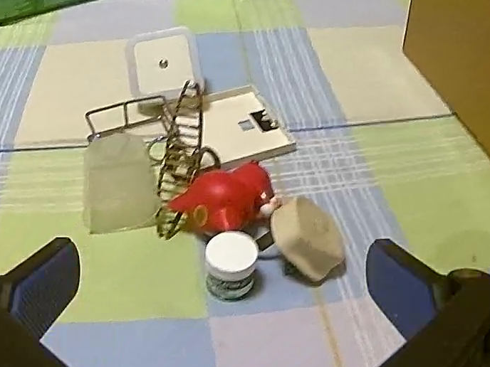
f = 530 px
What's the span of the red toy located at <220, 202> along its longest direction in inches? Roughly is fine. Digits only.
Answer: 3
